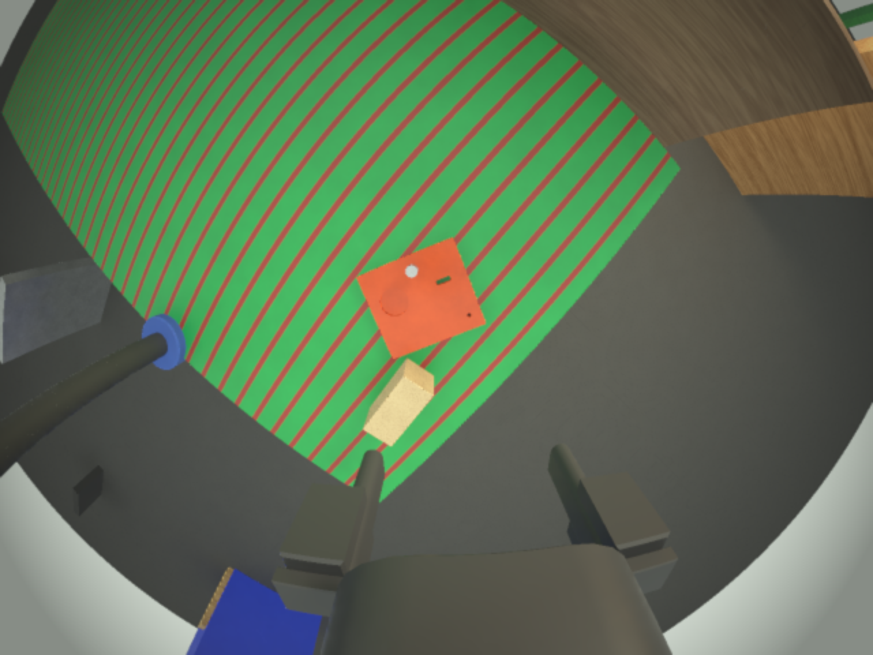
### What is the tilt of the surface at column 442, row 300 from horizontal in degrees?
0

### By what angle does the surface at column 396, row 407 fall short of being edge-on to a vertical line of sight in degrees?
90

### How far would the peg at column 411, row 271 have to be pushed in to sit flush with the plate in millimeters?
22

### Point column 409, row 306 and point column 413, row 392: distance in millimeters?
108

